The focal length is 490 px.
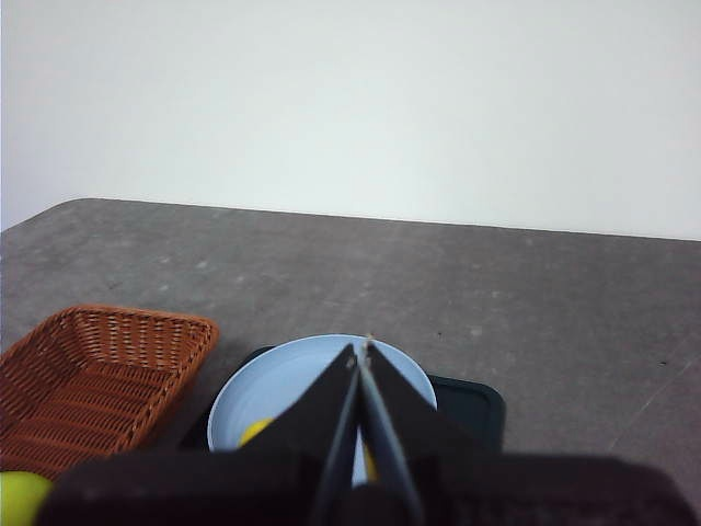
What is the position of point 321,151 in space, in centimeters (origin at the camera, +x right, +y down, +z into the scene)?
(-6.2, -18.0, 81.1)

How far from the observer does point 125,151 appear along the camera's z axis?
2.997 feet

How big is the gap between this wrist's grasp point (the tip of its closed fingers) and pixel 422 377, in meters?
0.344

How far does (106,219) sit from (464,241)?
2.084 feet

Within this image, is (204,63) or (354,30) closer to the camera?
(354,30)

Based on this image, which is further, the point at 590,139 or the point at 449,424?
the point at 590,139

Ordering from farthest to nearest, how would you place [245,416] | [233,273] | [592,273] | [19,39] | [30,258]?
[19,39], [30,258], [233,273], [592,273], [245,416]

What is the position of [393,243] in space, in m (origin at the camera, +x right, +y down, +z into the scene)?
(0.053, -0.027, 0.757)

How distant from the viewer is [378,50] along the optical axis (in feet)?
2.334

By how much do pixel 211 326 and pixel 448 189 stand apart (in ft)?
1.462

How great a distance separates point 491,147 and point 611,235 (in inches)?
8.84

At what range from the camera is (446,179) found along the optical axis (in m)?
0.775

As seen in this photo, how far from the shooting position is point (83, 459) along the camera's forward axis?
0.421m

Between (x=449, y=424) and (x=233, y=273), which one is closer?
(x=449, y=424)

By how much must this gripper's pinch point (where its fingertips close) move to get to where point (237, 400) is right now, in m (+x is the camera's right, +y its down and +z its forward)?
(-0.114, 0.099, 0.335)

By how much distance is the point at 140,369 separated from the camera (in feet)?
1.703

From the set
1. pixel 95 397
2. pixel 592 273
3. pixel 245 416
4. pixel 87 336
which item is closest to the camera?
pixel 245 416

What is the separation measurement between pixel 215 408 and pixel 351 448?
360 mm

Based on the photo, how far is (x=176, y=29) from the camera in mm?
777

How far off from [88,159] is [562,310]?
2.859 ft

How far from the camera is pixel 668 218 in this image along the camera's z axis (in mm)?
715

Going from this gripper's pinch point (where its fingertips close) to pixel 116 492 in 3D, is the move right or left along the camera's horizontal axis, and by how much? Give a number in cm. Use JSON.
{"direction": "left", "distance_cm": 2.7}

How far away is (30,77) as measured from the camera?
2.904 feet

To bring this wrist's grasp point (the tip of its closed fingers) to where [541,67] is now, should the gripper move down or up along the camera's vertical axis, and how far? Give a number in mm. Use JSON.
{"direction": "up", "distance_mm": 289}

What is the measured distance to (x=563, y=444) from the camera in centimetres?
42.5

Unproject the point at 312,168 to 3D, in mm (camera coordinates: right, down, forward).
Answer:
(-78, -157, 829)

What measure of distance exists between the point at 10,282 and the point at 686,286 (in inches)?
36.05
